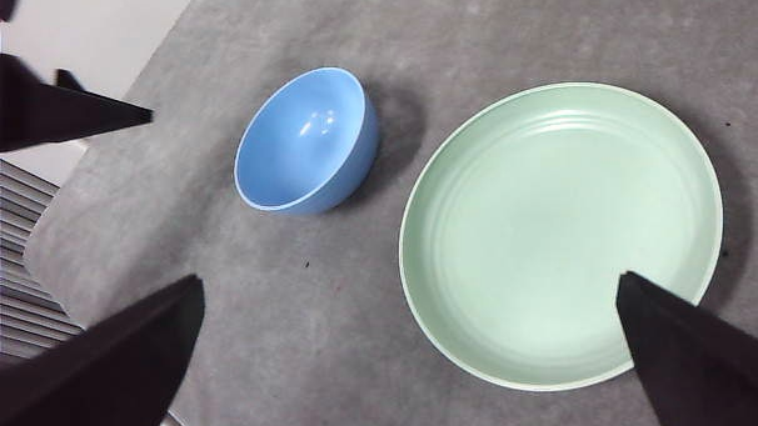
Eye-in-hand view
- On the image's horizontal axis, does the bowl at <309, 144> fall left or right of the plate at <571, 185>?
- Left
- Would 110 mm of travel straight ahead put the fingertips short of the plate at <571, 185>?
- Yes
